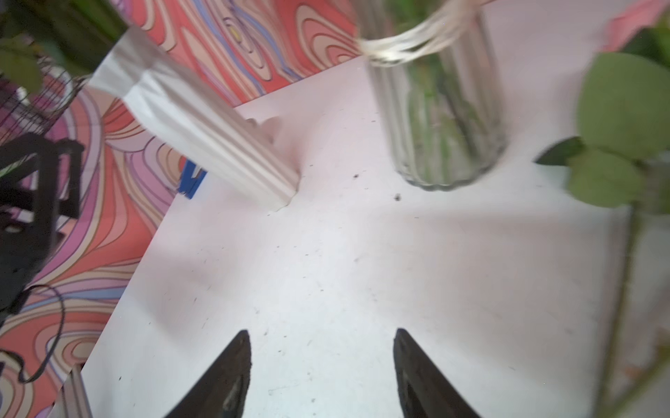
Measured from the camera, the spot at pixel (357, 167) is 0.323 m away.
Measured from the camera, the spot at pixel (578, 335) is 0.149 m away.
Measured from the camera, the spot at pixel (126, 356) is 0.440 m away.
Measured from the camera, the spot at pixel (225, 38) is 0.557 m away.
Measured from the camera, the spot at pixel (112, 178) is 0.595 m away.
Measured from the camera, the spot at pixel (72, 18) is 0.184 m away.
